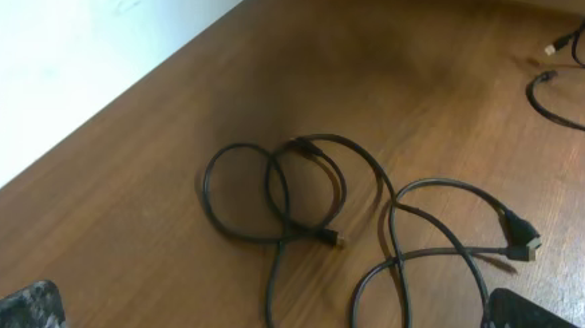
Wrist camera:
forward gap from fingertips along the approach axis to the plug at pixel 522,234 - 303 mm
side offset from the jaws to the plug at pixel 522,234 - right by 256 mm
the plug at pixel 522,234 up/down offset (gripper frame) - down by 205 mm
